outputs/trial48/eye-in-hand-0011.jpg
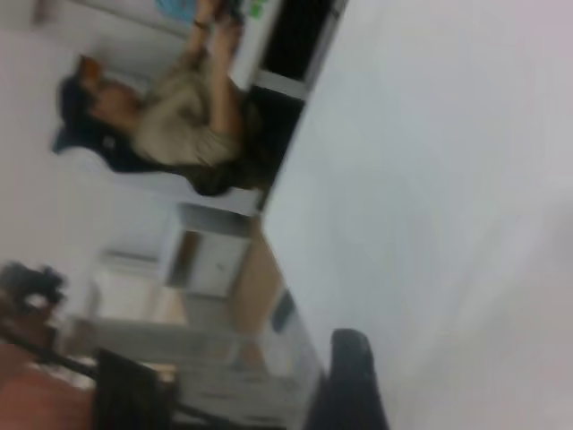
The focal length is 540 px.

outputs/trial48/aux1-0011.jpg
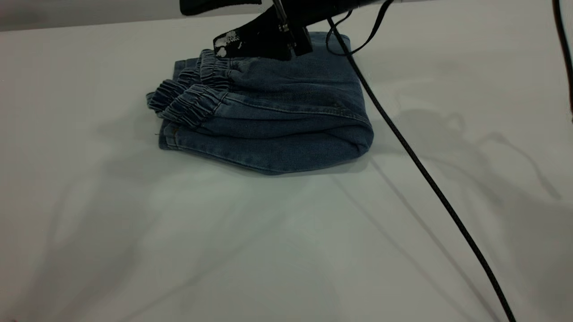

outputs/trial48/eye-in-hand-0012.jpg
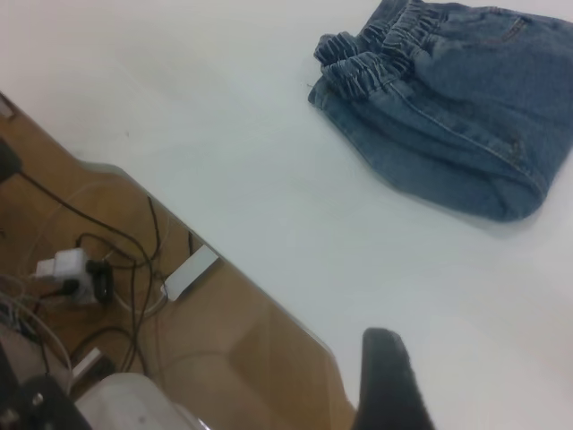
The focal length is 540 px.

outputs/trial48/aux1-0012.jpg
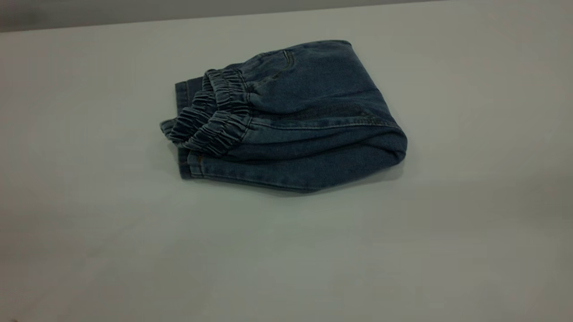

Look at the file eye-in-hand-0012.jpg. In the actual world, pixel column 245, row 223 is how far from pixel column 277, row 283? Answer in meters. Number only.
0.07

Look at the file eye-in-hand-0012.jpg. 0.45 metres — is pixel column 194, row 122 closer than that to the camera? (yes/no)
No.

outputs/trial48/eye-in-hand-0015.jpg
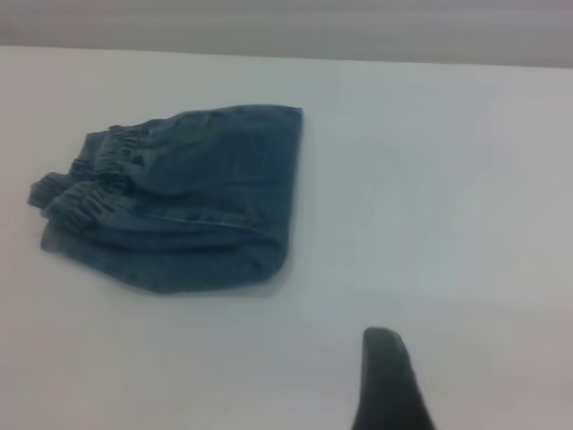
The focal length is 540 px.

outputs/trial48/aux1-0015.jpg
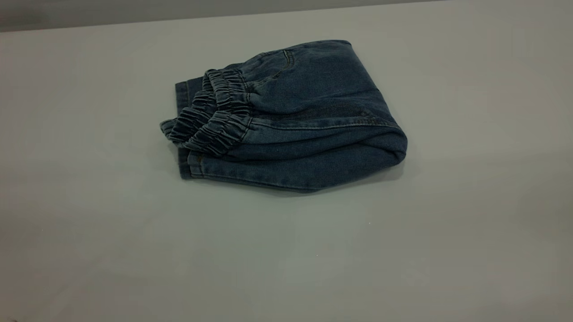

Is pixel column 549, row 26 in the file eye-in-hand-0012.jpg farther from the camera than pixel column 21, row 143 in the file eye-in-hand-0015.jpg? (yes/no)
No.

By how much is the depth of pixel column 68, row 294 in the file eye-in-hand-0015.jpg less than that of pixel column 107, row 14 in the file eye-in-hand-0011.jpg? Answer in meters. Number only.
2.10

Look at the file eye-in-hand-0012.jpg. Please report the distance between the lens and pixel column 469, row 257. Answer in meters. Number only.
0.47

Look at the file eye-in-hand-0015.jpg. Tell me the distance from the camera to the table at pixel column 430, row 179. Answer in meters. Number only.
0.57

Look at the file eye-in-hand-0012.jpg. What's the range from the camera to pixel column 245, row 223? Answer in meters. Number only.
0.53

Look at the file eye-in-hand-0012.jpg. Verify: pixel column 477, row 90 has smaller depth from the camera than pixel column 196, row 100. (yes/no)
Yes.

